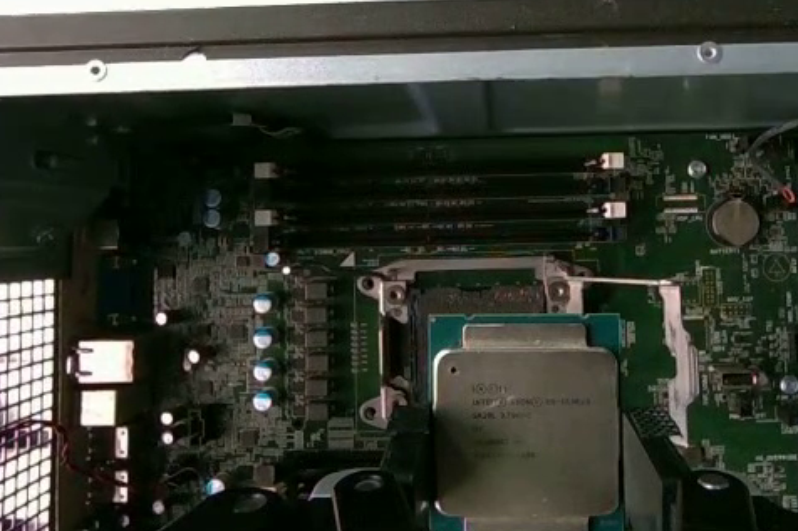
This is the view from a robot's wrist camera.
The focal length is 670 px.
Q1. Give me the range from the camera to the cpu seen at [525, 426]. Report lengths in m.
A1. From where the picture was taken, the cpu seen at [525, 426] is about 0.15 metres away.

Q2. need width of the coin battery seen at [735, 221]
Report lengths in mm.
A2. The coin battery seen at [735, 221] measures 22 millimetres across.

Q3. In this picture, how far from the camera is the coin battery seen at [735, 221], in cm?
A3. The coin battery seen at [735, 221] is at a depth of 29 centimetres.

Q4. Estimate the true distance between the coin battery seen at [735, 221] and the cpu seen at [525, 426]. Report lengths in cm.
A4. From the coin battery seen at [735, 221] to the cpu seen at [525, 426] it is 17 centimetres.

